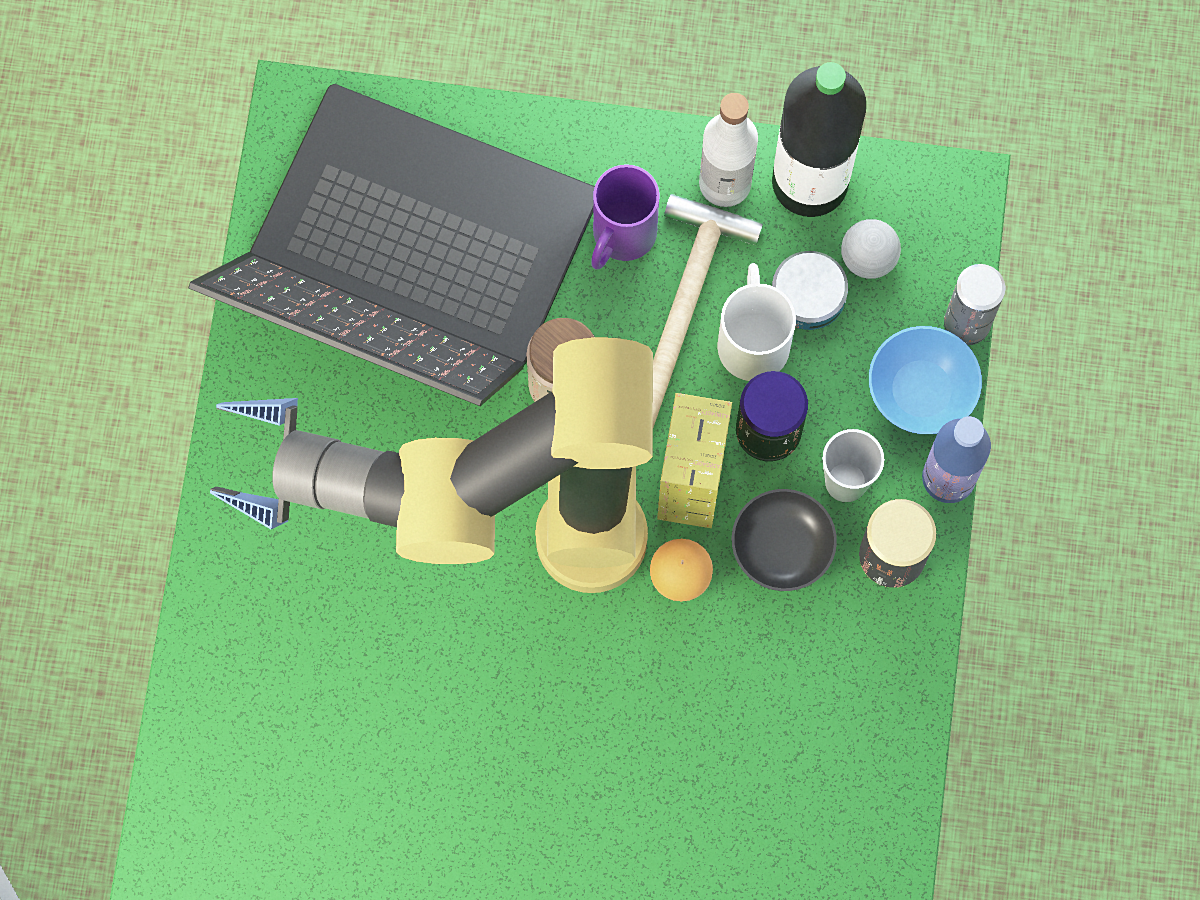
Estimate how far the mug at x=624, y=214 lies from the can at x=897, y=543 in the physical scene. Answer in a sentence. The vector from the can at x=897, y=543 to the mug at x=624, y=214 has a length of 0.51 meters.
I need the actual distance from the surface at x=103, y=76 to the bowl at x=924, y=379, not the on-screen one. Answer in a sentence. The bowl at x=924, y=379 lies at a distance from the surface at x=103, y=76 of about 1.59 meters.
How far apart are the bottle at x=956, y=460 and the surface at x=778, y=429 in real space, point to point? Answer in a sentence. The segment joining the bottle at x=956, y=460 and the surface at x=778, y=429 has a length of 0.20 meters.
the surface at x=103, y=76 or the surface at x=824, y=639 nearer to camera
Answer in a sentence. Measured from the camera, the closer of the surface at x=103, y=76 and the surface at x=824, y=639 is the surface at x=824, y=639.
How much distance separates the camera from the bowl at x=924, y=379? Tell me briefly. The bowl at x=924, y=379 sits 3.42 meters from the camera.
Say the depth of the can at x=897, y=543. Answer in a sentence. The estimated depth of the can at x=897, y=543 from the camera is 3.26 meters.
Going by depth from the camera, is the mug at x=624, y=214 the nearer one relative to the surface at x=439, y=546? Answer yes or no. No.
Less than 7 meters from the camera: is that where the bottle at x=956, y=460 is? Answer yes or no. Yes.
